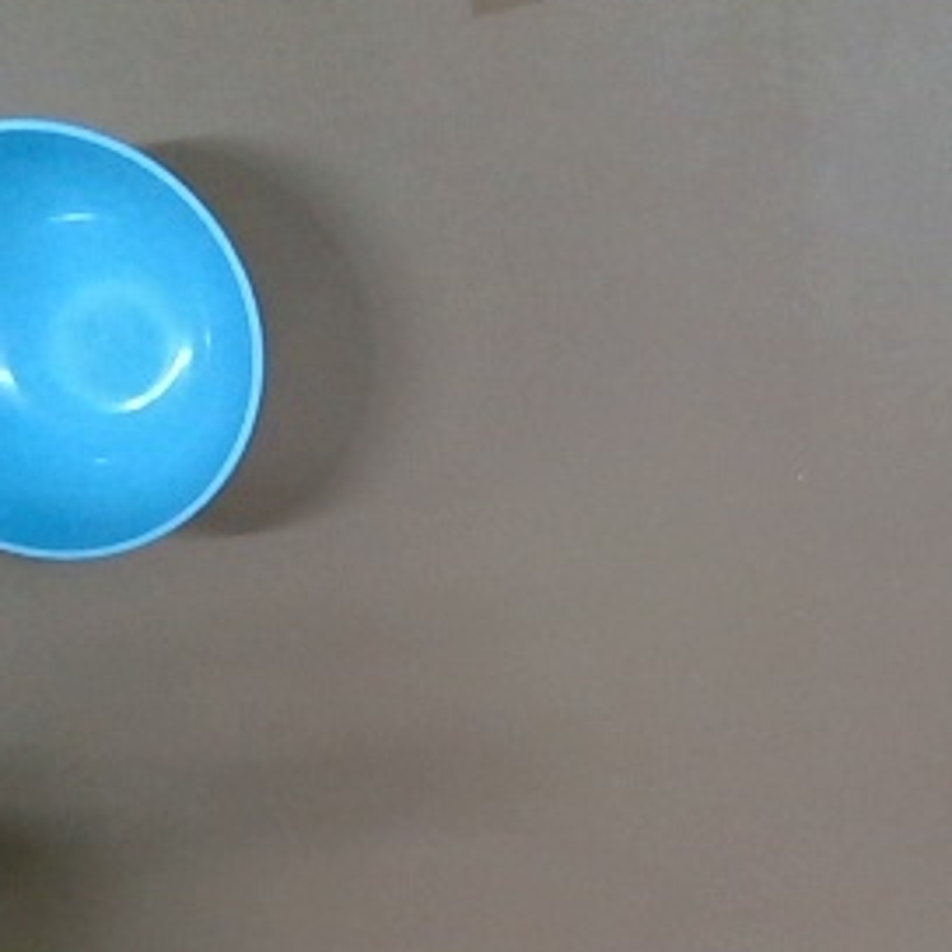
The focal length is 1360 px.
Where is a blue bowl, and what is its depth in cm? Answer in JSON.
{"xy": [40, 306], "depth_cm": 45.7}
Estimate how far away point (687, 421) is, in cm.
48.4
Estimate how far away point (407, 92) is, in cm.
45.1
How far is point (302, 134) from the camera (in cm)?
45.4
